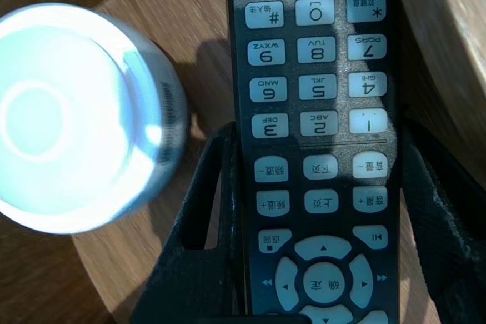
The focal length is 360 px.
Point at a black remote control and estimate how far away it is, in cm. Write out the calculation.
Location: (313, 9)
Edges: (237, 126), (398, 120)
Span in pixels = √((398 - 237)² + (126 - 120)²) = 161 px
Physical span ≈ 4.5 cm
Depth = focal length × physical span / span in pixels = 360 × 4.5 / 161 = 10.1 cm
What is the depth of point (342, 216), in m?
0.103
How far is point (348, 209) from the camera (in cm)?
10.2
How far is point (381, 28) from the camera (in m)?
0.096
